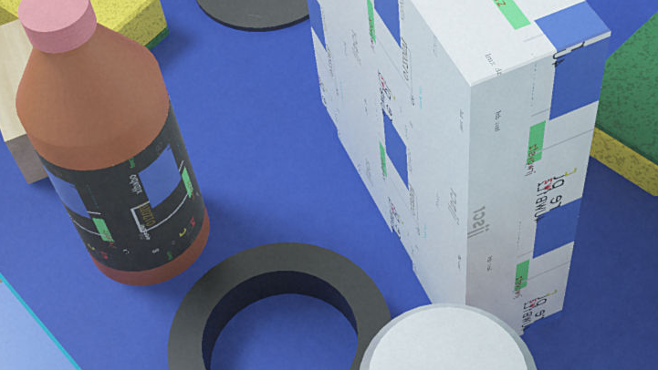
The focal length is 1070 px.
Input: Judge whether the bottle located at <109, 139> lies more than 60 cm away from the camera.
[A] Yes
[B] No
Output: B
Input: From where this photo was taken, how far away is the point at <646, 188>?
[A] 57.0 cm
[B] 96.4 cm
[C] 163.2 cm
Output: A
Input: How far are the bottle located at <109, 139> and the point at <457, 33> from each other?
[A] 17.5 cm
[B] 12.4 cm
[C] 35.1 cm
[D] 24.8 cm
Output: A
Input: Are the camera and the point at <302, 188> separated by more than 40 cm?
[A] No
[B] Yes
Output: B
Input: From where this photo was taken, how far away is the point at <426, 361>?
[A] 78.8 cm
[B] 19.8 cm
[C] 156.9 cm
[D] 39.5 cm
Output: D
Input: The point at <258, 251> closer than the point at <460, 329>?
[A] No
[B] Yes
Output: A
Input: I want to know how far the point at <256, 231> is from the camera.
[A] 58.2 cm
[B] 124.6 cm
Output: A
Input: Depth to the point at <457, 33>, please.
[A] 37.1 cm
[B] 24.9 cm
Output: A
